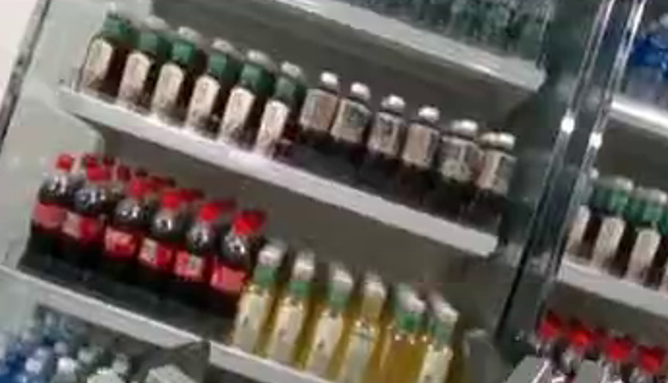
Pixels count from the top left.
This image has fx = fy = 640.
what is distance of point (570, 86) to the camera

Maybe 1125 mm.

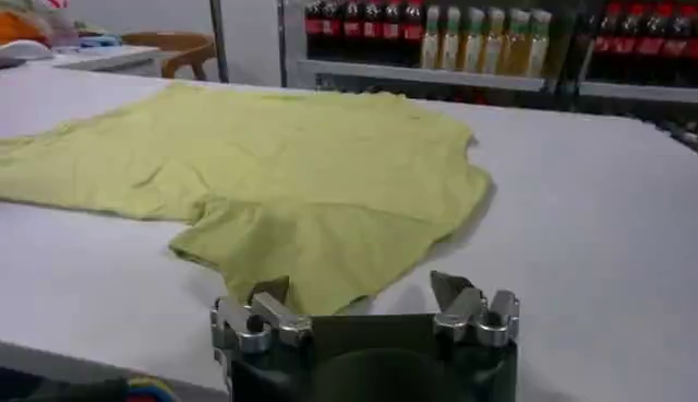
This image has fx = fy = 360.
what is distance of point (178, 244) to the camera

Maybe 253 mm.

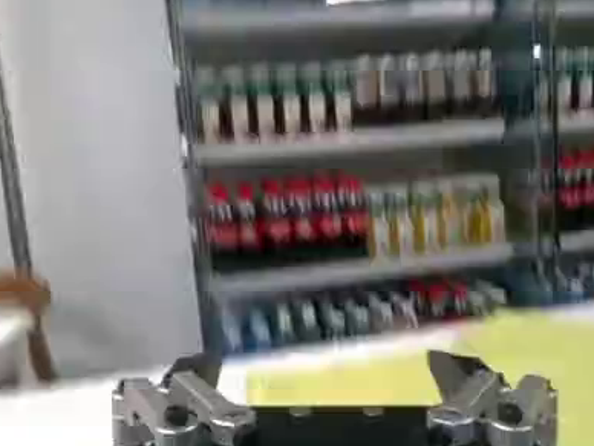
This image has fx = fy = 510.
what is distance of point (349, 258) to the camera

Maybe 1427 mm.

